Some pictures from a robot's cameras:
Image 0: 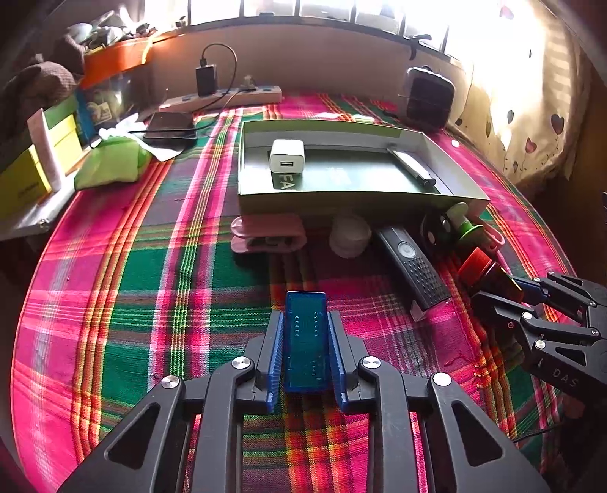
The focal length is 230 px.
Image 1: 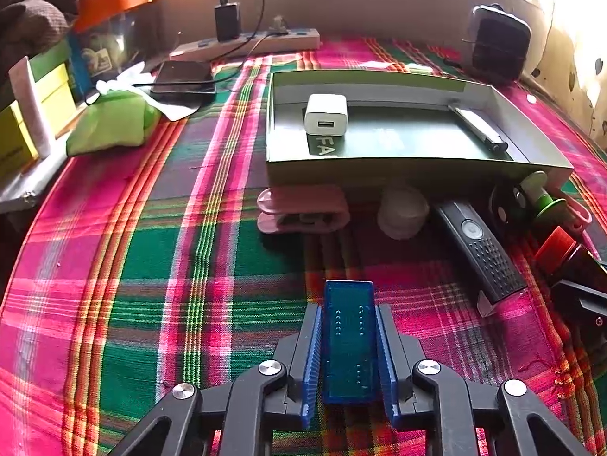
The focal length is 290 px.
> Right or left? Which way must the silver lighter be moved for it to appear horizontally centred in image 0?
left
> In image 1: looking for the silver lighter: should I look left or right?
right
